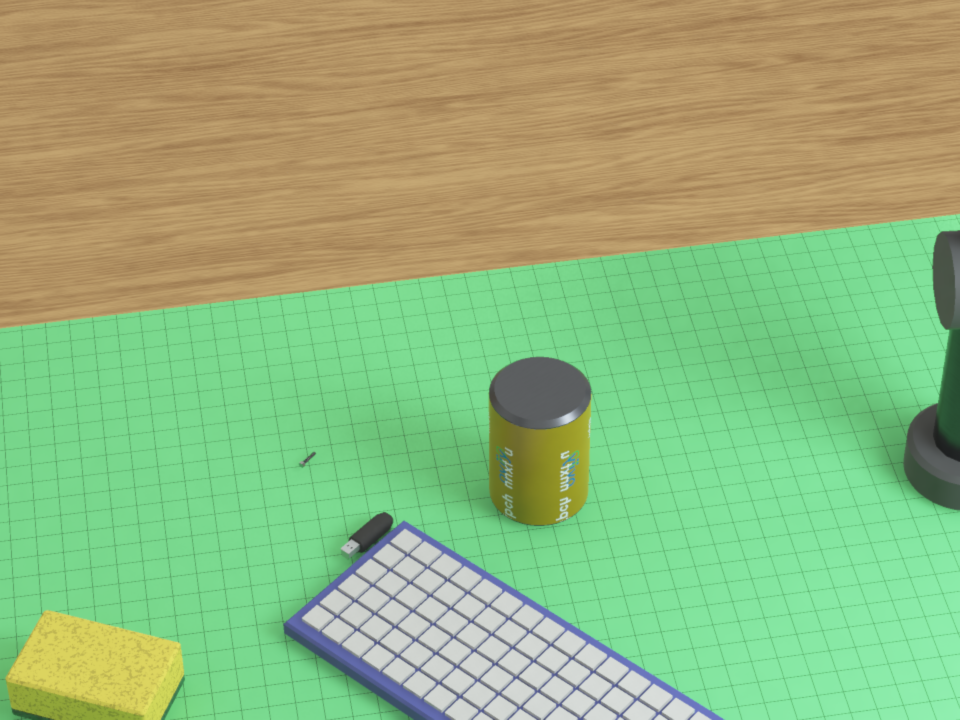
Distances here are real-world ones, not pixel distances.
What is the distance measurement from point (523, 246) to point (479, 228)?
7.0 cm

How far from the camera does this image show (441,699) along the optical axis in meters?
1.849

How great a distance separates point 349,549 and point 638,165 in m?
1.876

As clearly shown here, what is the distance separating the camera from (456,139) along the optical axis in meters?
3.806

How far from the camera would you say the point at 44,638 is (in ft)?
6.107

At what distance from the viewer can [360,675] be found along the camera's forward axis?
187.1 cm

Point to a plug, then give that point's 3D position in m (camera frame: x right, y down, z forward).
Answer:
(367, 534), at (-0.082, 0.128, 1.966)

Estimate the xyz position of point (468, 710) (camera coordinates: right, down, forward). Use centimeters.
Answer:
(-0.8, 24.0, 184.1)

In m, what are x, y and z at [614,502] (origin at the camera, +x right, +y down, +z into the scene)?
(0.100, 0.106, 2.005)

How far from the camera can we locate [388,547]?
1951 millimetres

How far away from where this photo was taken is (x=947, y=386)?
6.398ft

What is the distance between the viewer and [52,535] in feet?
6.510

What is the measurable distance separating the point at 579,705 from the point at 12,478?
482 millimetres

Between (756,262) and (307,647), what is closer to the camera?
(307,647)

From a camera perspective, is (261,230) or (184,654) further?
(261,230)

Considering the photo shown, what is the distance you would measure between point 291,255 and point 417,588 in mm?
1743

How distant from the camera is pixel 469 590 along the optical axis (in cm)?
192.4

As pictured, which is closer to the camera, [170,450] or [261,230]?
[170,450]
